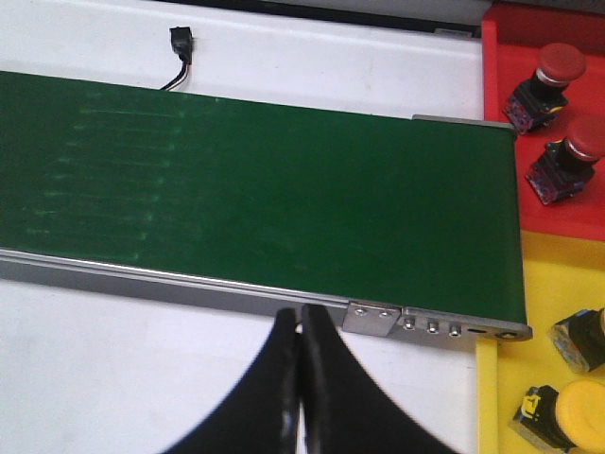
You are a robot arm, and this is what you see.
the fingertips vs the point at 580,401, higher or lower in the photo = Higher.
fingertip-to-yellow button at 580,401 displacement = 15.1 cm to the right, then 11.6 cm down, then 11.0 cm forward.
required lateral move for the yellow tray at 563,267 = Right.
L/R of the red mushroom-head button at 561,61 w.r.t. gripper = Right.
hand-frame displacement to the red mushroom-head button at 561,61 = 20.2 cm to the right, then 5.5 cm up, then 29.3 cm forward.
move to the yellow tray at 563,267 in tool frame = 20.5 cm to the right, then 9.8 cm down, then 23.9 cm forward.
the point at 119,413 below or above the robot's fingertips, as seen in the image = Below.
